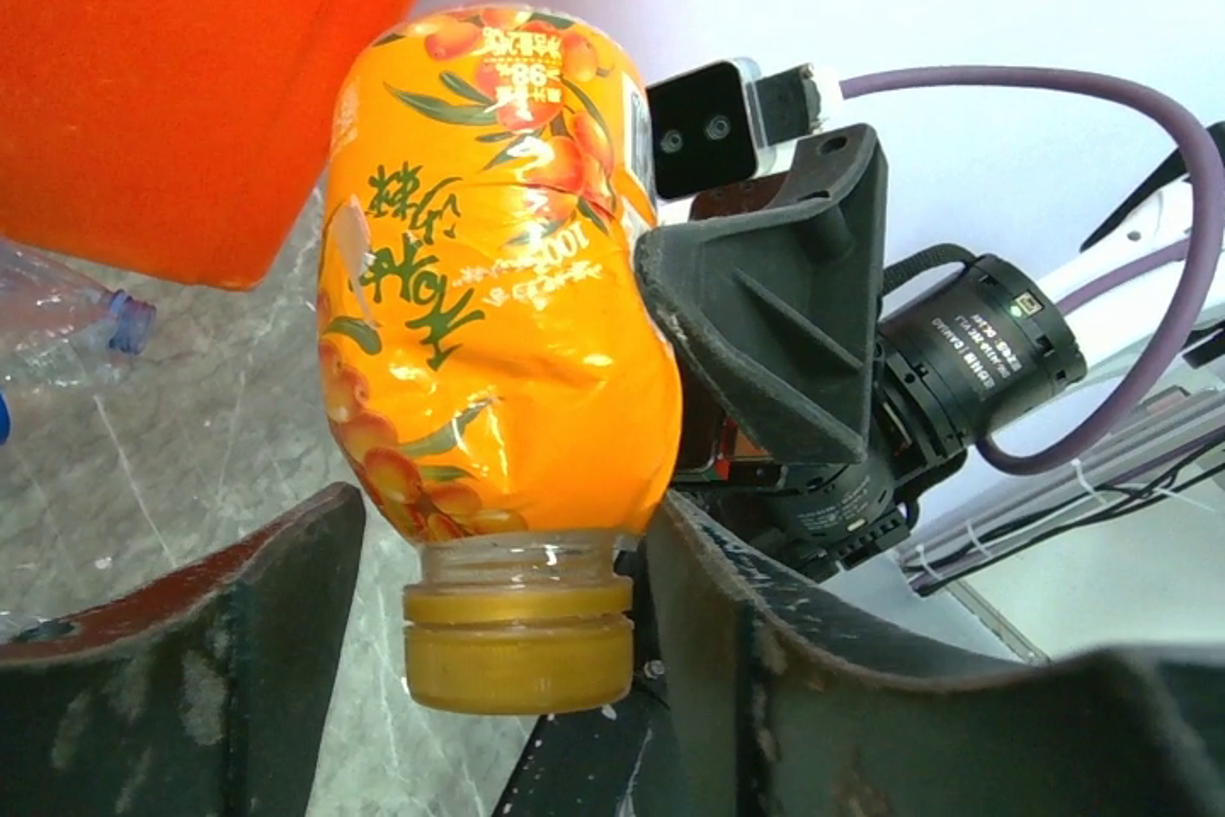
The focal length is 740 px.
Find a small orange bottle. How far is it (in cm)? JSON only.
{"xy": [495, 358], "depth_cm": 11.4}
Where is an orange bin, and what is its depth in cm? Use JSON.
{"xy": [111, 123], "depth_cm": 36.3}
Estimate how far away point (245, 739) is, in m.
0.083
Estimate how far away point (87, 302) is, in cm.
36.4
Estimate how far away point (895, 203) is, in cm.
62.1
